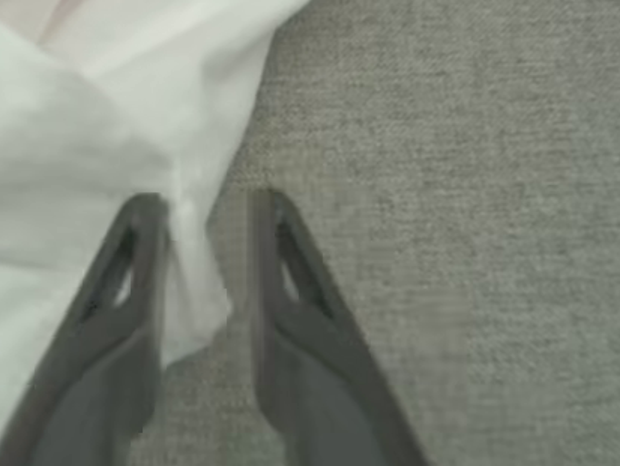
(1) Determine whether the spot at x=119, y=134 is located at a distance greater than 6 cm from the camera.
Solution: yes
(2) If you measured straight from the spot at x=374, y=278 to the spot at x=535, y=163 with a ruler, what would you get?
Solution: approx. 3.7 cm
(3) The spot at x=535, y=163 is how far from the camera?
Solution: approx. 14.0 cm
